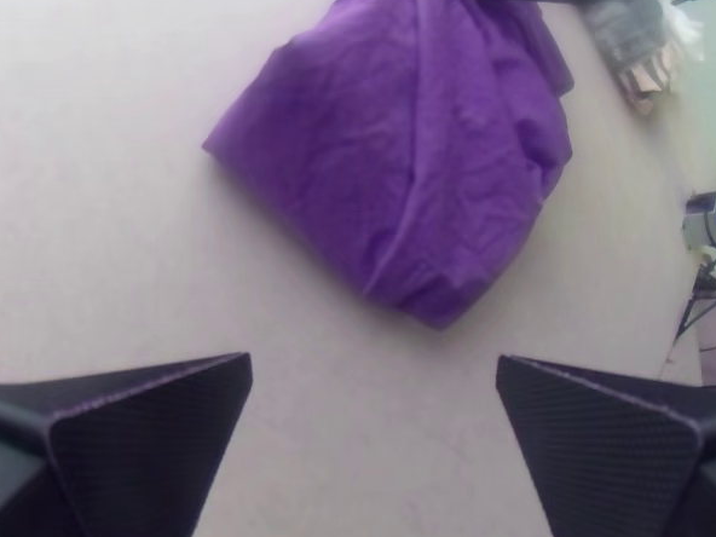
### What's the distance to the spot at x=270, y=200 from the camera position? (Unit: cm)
Depth: 21.3 cm.

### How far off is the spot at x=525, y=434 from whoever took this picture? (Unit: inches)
Looks like 3.6 in.

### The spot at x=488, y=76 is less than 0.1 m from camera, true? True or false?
False.

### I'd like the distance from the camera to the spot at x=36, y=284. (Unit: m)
Approximately 0.173 m.

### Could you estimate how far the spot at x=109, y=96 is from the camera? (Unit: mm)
Close to 191 mm.

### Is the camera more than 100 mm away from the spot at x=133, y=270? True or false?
True.

